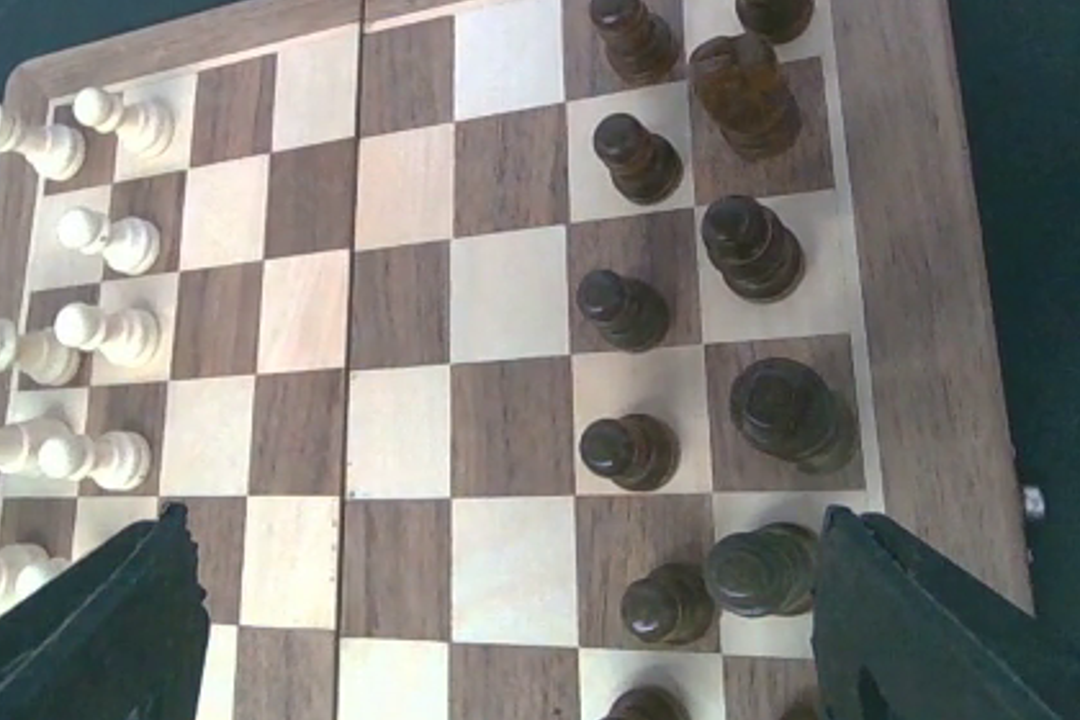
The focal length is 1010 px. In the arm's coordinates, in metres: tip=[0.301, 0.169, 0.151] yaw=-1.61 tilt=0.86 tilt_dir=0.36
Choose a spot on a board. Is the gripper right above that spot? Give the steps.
Board: at (381, 204)
Where the gripper would land: (693, 564)
Error right in the image: about -0.085 m
Error up in the image: about 0.087 m
Image right, in the arm's axes = (cos(yaw), sin(yaw)) = (cos(-1.61), sin(-1.61)) = (-0.039, -0.999)
Image up, in the arm's axes = (-sin(yaw), cos(yaw)) = (0.999, -0.039)
Move = error right * image right + error up * image up = -0.085 * (-0.039, -0.999) + 0.087 * (0.999, -0.039) = (0.090, 0.082) m
Target = tip + move = (0.301, 0.169) + (0.090, 0.082) = (0.391, 0.251) m
Length of the move = sqrt(0.090^2 + 0.082^2) = 0.122 m
Lined up (within 0.02 m)? 0.122 >= 0.02, so no
